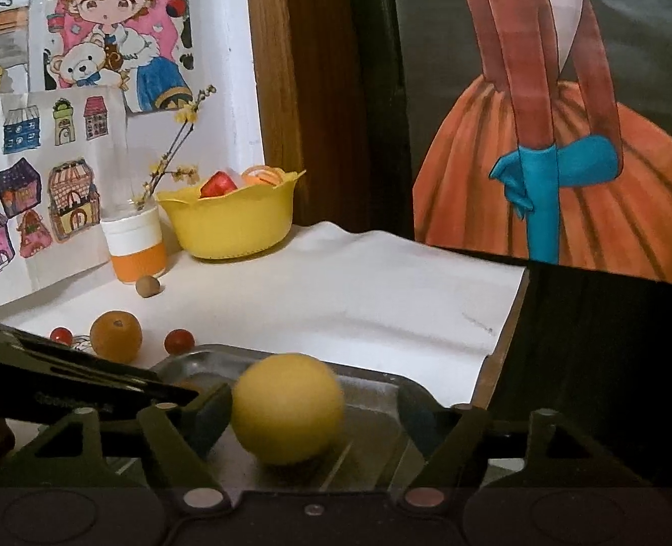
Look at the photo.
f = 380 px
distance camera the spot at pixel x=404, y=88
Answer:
approx. 668 millimetres
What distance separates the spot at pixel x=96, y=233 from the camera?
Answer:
approx. 447 millimetres
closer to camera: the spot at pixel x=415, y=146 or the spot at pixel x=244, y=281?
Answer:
the spot at pixel x=244, y=281
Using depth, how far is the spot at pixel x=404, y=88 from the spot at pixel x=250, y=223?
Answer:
approx. 433 millimetres
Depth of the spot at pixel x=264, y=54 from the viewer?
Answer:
approx. 547 millimetres
